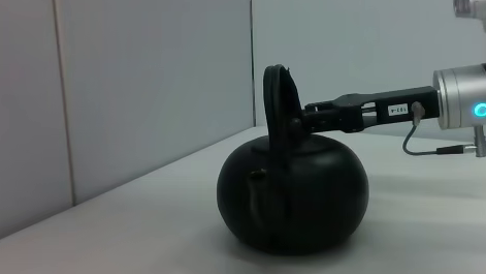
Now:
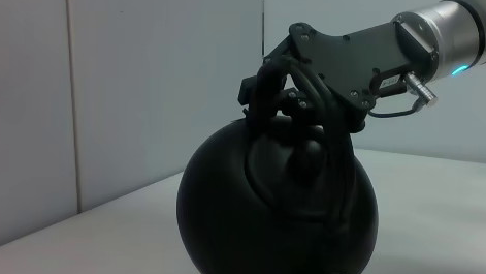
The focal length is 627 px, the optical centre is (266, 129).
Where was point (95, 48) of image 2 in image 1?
[84, 41]
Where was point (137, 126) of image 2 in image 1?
[129, 118]
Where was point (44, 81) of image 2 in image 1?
[34, 76]
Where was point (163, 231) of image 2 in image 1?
[159, 220]
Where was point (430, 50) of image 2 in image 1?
moved
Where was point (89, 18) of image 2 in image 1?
[76, 11]
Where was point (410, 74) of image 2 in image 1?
moved
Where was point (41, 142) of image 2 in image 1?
[34, 136]
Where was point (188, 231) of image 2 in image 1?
moved
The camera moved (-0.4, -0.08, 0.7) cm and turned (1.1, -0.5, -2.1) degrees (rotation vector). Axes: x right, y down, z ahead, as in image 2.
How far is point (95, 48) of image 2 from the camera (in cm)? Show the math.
In image 1: (84, 41)
Lens distortion: small
Corrected for the turn = (84, 41) rotated by (-1.1, 0.5, 2.1) degrees = (93, 47)
Disparity in x = 93 − 95 = -2 px, too small to triangulate
Depth ≈ 66.9 cm
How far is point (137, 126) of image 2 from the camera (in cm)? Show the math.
In image 1: (129, 118)
Lens distortion: small
Corrected for the turn = (129, 118) rotated by (-1.1, 0.5, 2.1) degrees = (135, 125)
Disparity in x = 135 − 137 = -2 px, too small to triangulate
Depth ≈ 74.1 cm
